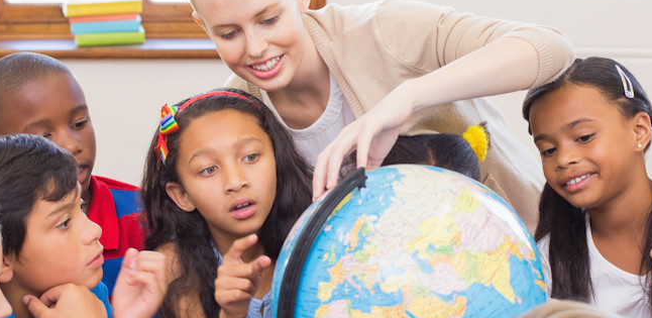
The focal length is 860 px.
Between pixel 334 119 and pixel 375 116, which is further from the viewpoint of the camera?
pixel 334 119

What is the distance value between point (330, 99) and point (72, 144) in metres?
0.74

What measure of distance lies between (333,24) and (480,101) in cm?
43

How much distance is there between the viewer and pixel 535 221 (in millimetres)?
2301

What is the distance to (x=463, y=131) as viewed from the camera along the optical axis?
6.83 ft

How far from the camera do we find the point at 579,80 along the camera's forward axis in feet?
6.73

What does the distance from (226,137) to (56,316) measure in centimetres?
52

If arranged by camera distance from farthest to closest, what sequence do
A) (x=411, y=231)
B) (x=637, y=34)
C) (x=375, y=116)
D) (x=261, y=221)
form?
1. (x=637, y=34)
2. (x=261, y=221)
3. (x=375, y=116)
4. (x=411, y=231)

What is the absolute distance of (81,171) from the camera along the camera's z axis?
7.75 feet

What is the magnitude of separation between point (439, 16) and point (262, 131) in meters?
0.49

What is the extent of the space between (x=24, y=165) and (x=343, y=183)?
769mm

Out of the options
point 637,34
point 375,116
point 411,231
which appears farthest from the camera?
point 637,34

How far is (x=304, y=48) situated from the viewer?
208cm

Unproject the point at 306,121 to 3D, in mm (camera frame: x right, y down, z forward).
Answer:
(-50, -96, 2216)

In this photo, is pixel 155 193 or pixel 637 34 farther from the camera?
pixel 637 34

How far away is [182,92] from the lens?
375 cm

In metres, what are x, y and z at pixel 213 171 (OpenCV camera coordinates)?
(-0.25, 0.03, 1.92)

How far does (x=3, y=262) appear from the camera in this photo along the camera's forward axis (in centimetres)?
177

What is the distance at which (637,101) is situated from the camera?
81.9 inches

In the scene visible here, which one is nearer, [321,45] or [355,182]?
[355,182]

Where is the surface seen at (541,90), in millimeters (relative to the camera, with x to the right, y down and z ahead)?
(524, -167, 2096)

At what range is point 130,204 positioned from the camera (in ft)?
8.40

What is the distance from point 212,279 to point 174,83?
1.91 meters
